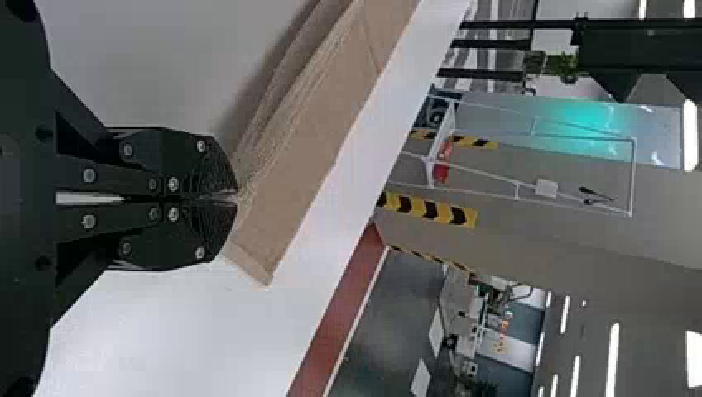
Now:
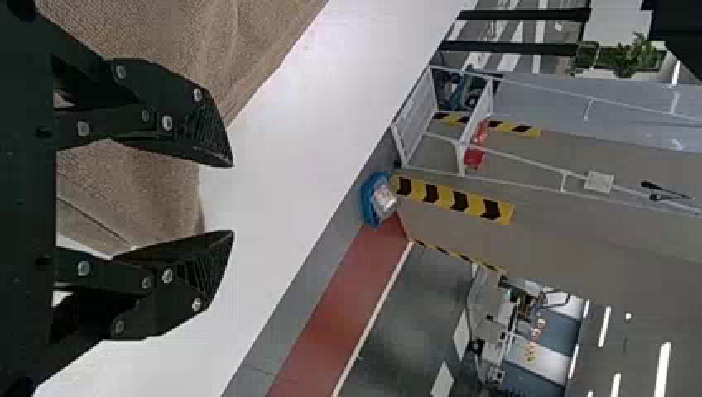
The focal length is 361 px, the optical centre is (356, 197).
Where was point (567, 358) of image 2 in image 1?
[533, 346]
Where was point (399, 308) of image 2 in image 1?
[379, 310]
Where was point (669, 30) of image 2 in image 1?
[592, 65]
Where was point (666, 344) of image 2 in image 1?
[615, 325]
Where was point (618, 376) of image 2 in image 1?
[578, 358]
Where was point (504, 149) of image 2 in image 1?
[465, 164]
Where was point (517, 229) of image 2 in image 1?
[481, 232]
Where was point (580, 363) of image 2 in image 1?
[545, 349]
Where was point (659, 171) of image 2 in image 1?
[594, 177]
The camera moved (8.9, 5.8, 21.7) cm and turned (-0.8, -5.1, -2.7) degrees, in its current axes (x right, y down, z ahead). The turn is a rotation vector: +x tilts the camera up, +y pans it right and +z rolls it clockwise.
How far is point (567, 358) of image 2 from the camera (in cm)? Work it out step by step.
Same point in image 1: (533, 346)
Lens distortion: small
With the camera's turn undone = (533, 346) rotated by (0.8, 5.1, 2.7) degrees = (566, 356)
Disparity in y = 356 - 358 = -2 px, too small to triangulate
Depth ~ 1175.8 cm
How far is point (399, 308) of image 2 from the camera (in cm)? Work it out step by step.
Same point in image 1: (379, 310)
Lens distortion: small
With the camera's turn undone = (379, 310) rotated by (0.8, 5.1, 2.7) degrees = (406, 307)
Disparity in x = 406 - 399 = 7 px, too small to triangulate
Depth ~ 337.5 cm
